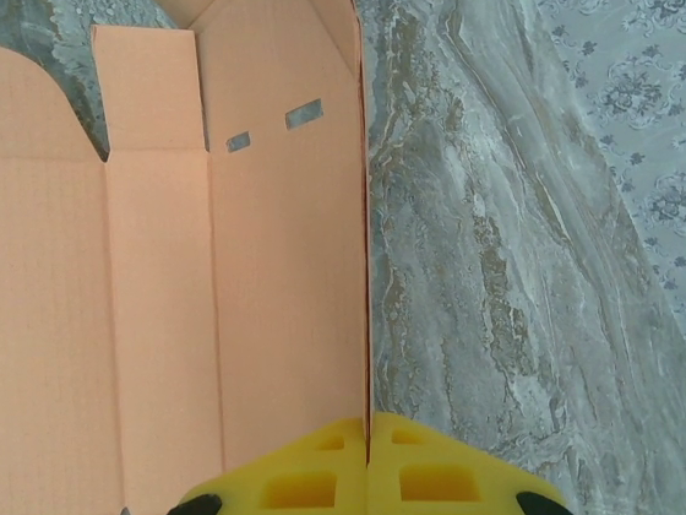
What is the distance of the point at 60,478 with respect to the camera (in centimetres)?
18.7

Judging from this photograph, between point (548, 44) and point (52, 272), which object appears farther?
point (548, 44)

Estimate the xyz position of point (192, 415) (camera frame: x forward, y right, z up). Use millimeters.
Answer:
(198, -61, -65)

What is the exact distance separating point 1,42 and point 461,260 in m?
0.27

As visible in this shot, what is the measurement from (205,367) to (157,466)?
0.04m

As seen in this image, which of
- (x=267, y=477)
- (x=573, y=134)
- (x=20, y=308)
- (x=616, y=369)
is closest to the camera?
(x=267, y=477)

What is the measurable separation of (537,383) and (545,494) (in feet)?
1.03

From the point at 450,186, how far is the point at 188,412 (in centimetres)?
22.4

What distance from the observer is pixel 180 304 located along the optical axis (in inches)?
7.77

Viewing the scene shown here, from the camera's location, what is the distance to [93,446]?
192mm

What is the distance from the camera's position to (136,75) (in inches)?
7.42

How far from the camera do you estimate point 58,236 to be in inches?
7.34

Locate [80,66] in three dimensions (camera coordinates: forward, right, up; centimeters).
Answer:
(22.1, -11.9, 8.7)

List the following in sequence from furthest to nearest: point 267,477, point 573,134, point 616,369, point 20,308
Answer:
1. point 573,134
2. point 616,369
3. point 20,308
4. point 267,477

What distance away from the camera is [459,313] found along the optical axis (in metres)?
0.32

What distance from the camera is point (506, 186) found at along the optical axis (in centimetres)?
36.6

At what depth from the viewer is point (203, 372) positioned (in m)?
0.20

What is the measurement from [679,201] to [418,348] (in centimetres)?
33.5

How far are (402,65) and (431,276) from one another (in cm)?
14.7

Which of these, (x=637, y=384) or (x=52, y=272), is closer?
(x=52, y=272)

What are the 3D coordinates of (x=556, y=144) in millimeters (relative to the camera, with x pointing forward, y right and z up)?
(411, 188, 99)

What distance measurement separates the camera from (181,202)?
19.7 cm
